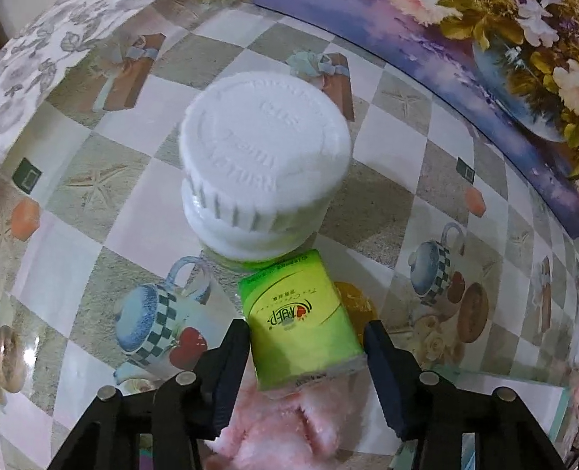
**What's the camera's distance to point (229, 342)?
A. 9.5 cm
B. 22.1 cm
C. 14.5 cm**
A

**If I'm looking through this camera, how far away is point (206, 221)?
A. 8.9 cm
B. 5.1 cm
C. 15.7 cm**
A

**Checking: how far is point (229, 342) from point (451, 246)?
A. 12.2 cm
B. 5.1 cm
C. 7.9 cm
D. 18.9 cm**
D

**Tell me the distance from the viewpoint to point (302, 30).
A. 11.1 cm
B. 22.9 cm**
B

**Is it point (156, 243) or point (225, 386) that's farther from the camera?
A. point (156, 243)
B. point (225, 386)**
A

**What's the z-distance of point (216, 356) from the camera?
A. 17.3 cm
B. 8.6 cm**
B

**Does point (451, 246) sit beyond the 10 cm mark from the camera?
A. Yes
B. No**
A

